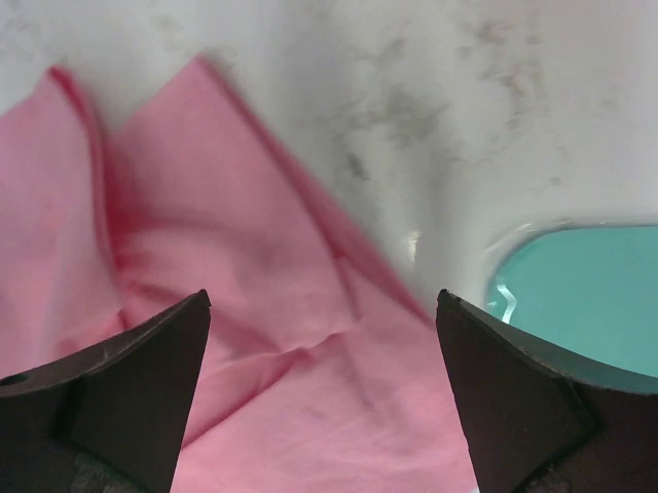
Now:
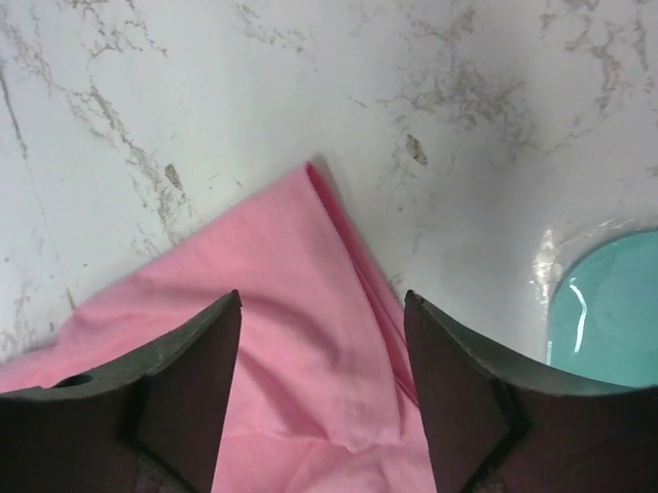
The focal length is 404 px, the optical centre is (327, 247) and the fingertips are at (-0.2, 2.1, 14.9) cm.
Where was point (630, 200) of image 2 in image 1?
[540, 206]
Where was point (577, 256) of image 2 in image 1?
[503, 256]
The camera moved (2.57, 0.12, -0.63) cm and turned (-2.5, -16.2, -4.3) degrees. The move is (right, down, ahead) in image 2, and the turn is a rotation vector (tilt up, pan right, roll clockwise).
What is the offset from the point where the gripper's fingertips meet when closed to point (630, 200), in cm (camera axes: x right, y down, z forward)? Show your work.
Match in image 1: (540, 206)
Lens distortion: small
Corrected for the turn = (540, 206) rotated by (2.5, 16.2, 4.3) degrees = (723, 201)
Parallax in x = 723 - 630 = 93 px
Pixels from centre = 723 - 327 = 396 px
Depth = (focal length × move right - pixels from centre × move ahead) / parallax = (404 × 2.57 - 396 × (-0.63)) / 93 = (1038.28 - (-249.48)) / 93 = 1287.76 / 93 = 13.8 cm
Right of the camera ≈ 10.5 cm
Down from the camera ≈ -1.6 cm
From the fingertips = (right, down, depth) - fingertips = (10.5, -1.6, 13.8) - (-0.2, 2.1, 14.9) = (10.7, -3.7, -1.1) cm
Between the fingers? no
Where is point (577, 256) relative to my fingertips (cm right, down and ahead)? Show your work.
Match in image 1: (503, 256)
Lens distortion: small
Corrected for the turn = (503, 256) rotated by (2.5, 16.2, 4.3) degrees = (662, 259)
Parallax in x = 662 - 577 = 85 px
Pixels from centre = 662 - 327 = 335 px
Depth = (focal length × move right - pixels from centre × move ahead) / parallax = (404 × 2.57 - 335 × (-0.63)) / 85 = (1038.28 - (-211.05)) / 85 = 1249.33 / 85 = 14.7 cm
Right of the camera = (x - centre x) × depth / focal length = (577 - 327) × 14.7 / 404 = 9.1 cm
Down from the camera = (y - centre y) × depth / focal length = (256 - 247) × 14.7 / 404 = 0.3 cm
From the fingertips = (right, down, depth) - fingertips = (9.1, 0.3, 14.7) - (-0.2, 2.1, 14.9) = (9.3, -1.8, -0.2) cm
Between the fingers? no
